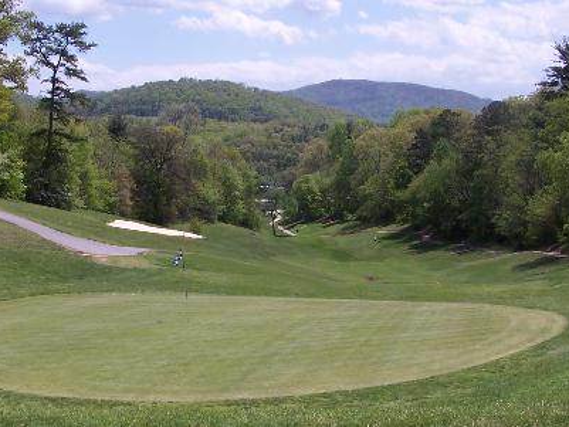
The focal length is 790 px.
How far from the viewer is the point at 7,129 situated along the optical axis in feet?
209

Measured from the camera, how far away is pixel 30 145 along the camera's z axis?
2660 inches

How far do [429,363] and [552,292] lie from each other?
16.1 metres

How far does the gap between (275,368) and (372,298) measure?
51.1 feet

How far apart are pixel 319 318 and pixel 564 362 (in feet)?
21.9

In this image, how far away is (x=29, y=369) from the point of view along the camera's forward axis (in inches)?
570

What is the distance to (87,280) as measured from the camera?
102 ft

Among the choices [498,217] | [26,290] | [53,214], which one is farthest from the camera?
[498,217]

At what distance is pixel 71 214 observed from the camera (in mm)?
54281

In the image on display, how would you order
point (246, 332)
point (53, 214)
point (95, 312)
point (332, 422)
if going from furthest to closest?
1. point (53, 214)
2. point (95, 312)
3. point (246, 332)
4. point (332, 422)

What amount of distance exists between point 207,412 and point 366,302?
46.7 ft

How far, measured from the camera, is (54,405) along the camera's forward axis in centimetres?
1242

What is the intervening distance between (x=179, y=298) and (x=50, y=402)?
13.2 meters

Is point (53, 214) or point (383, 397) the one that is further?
point (53, 214)

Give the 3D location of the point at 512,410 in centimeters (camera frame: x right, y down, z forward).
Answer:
(310, 268, 1088)

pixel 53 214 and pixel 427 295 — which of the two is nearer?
pixel 427 295

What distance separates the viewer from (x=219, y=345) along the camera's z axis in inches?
650

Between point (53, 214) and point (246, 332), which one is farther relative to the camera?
point (53, 214)

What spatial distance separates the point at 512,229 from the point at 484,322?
55877 mm

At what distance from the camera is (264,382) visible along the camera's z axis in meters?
13.7

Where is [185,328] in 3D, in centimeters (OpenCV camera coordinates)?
(-238, 275, 1872)

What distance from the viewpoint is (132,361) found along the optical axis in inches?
592

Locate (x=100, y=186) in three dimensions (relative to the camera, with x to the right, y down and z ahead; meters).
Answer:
(-18.74, -2.74, 78.97)
